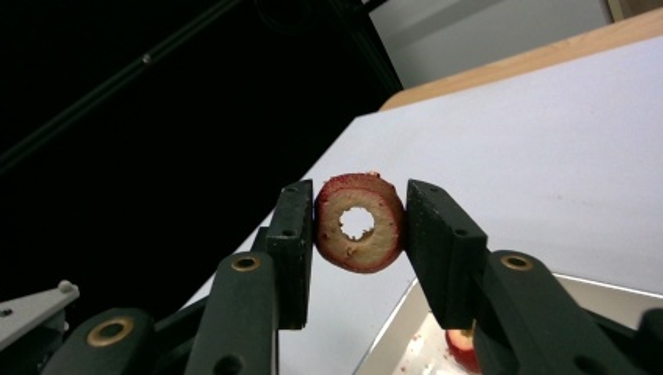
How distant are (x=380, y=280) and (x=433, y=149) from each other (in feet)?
0.53

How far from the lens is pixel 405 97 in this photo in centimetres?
56.6

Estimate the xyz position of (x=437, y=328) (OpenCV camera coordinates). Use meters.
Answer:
(0.062, 0.081, 0.195)

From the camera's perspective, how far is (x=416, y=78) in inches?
73.06

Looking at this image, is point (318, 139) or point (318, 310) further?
point (318, 139)

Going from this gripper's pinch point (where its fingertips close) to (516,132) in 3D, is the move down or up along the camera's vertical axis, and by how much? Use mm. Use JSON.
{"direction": "up", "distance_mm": 56}

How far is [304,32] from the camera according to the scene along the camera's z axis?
146.9 cm

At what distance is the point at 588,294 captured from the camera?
148 mm

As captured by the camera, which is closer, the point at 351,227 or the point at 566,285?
the point at 566,285

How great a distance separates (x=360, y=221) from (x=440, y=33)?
1.54 meters

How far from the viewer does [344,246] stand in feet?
0.28

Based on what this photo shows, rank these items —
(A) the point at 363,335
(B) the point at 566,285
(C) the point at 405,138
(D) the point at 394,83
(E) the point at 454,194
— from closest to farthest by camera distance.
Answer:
1. (B) the point at 566,285
2. (A) the point at 363,335
3. (E) the point at 454,194
4. (C) the point at 405,138
5. (D) the point at 394,83

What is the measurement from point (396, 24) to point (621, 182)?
172.4 cm

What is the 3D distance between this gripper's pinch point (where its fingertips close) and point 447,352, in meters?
0.12

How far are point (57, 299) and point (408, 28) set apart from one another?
1800 millimetres

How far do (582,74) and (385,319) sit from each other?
0.27 meters

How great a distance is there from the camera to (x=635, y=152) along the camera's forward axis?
0.20 meters

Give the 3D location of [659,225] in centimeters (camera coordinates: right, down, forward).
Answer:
(16.0, 1.8, 16.4)

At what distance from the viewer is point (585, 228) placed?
0.607ft

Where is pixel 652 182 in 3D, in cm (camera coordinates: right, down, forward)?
(17.4, -0.3, 18.1)

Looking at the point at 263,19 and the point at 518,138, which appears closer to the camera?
the point at 518,138

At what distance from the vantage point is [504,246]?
8.31 inches

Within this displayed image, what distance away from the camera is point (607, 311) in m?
0.14

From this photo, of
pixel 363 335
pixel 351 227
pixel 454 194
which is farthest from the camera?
pixel 351 227

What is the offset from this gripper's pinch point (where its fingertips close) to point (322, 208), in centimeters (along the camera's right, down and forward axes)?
(-1.1, -0.3, -2.7)

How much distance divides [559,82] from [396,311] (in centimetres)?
25.7

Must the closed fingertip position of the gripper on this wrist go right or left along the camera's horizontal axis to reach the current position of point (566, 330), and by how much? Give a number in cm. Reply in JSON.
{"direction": "right", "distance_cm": 2.6}
